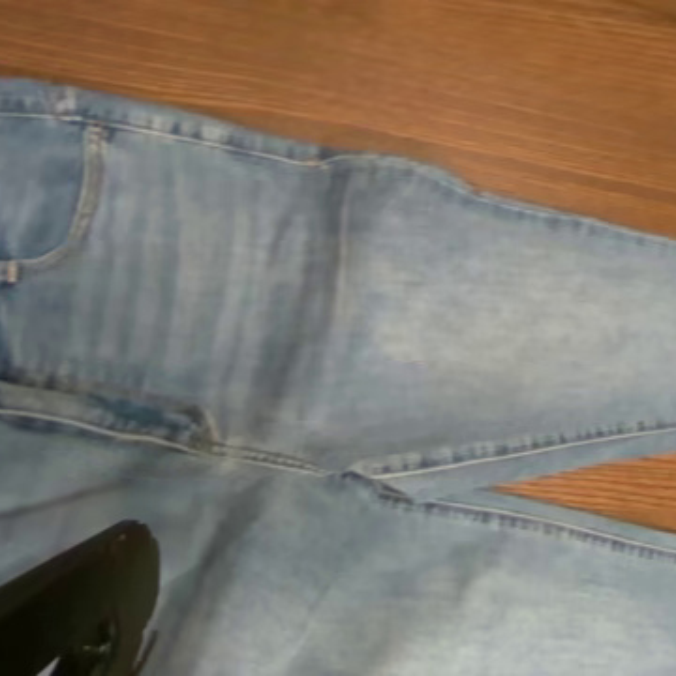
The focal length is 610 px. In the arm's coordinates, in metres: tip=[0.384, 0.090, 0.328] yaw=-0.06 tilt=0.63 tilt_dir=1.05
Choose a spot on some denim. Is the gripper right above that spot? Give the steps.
Denim: pixel (275, 338)
Spot straight below the gripper: (272, 433)
Offset right in the picture ≈ -0.001 m
Offset up in the picture ≈ 0.065 m
Picture right, in the arm's axes = (cos(yaw), sin(yaw)) = (cos(-0.06), sin(-0.06)) = (0.998, -0.060)
Picture up, in the arm's axes = (-sin(yaw), cos(yaw)) = (0.060, 0.998)
Move = offset right × picture right + offset up × picture up = -0.001 × (0.998, -0.060) + 0.065 × (0.060, 0.998) = (0.003, 0.065) m
Goal = tip + move = (0.384, 0.090) + (0.003, 0.065) = (0.387, 0.155) m
Length of the move = √(0.003² + 0.065²) = 0.065 m
Lined up (within 0.02 m)? 0.065 ≥ 0.02, so no
